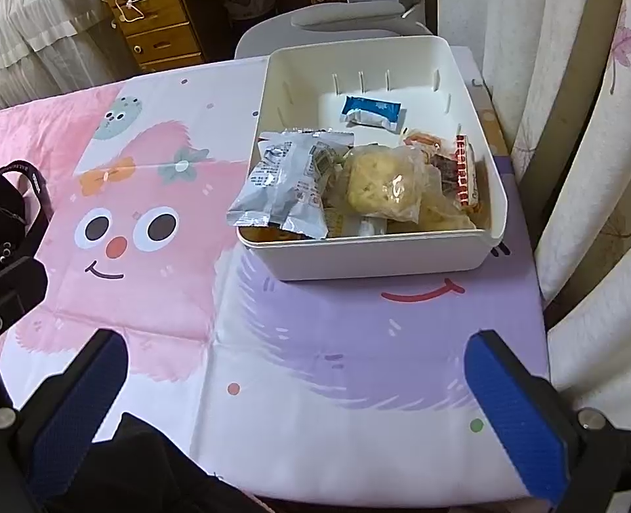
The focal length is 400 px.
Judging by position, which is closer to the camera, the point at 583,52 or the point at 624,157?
the point at 624,157

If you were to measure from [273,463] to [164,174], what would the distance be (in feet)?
1.328

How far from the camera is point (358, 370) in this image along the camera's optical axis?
363mm

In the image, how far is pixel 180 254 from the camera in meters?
0.458

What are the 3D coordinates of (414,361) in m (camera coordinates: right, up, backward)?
(0.093, -0.099, -0.358)

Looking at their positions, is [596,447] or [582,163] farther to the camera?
[582,163]

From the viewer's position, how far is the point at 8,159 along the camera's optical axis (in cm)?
86.1

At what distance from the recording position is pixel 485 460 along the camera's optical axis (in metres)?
0.300

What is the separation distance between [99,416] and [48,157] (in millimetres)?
993

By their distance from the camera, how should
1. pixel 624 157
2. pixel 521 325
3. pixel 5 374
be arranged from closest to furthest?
pixel 624 157 < pixel 521 325 < pixel 5 374

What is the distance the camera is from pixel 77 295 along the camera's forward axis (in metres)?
0.451

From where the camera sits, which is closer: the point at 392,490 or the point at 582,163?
the point at 582,163

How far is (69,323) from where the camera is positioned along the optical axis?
43.2 centimetres

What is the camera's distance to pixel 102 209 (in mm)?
518

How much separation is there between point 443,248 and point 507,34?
0.925 feet

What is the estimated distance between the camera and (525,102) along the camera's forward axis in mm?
421

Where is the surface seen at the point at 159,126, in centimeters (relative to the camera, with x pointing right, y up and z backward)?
(-25.5, 20.8, -59.2)

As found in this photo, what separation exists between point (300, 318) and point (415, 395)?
5.34 inches

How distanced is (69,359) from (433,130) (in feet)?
1.789

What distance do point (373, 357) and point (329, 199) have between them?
0.152 metres

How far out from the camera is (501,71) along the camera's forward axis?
1.437 feet

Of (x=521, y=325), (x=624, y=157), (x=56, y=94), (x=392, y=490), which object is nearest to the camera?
(x=624, y=157)

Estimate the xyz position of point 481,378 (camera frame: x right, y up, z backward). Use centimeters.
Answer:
(4.7, -3.5, -10.3)
